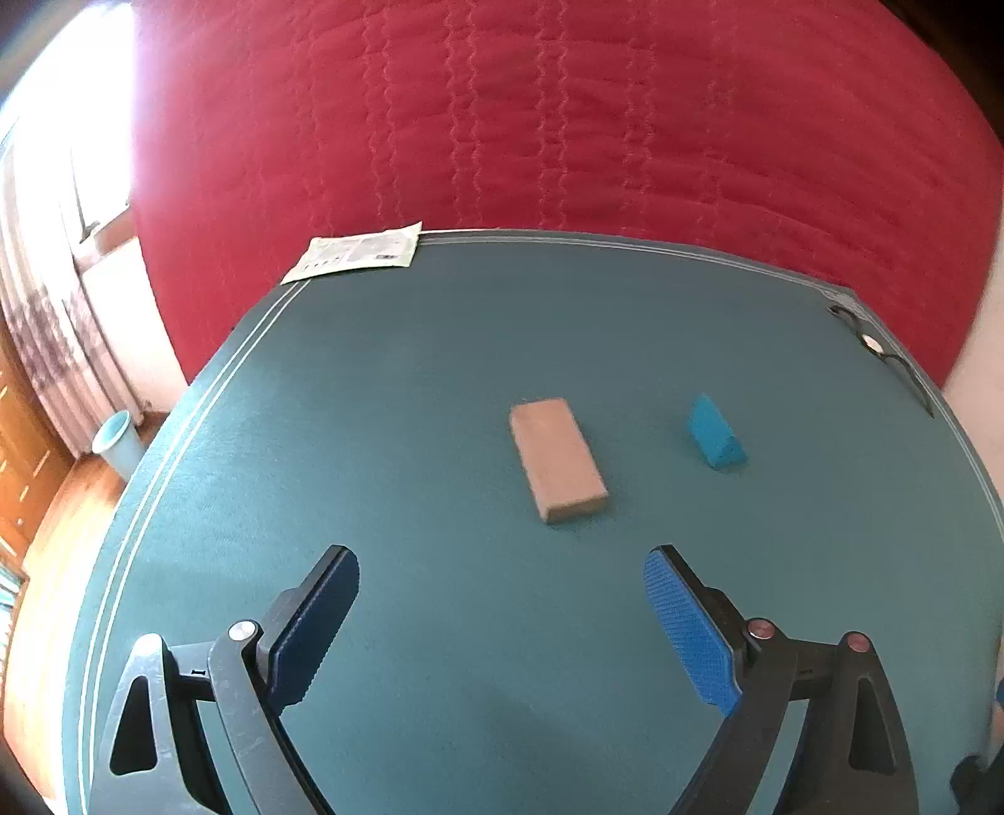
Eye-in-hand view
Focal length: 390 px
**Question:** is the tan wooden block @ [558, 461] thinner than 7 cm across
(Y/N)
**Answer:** Y

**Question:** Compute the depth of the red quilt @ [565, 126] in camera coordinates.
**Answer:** 32 cm

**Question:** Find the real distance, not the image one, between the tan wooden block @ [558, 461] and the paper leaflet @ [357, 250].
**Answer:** 35 cm

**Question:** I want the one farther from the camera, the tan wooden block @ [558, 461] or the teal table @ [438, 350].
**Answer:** The teal table

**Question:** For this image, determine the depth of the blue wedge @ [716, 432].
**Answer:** 17 cm

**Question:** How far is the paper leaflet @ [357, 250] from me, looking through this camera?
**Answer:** 36 cm

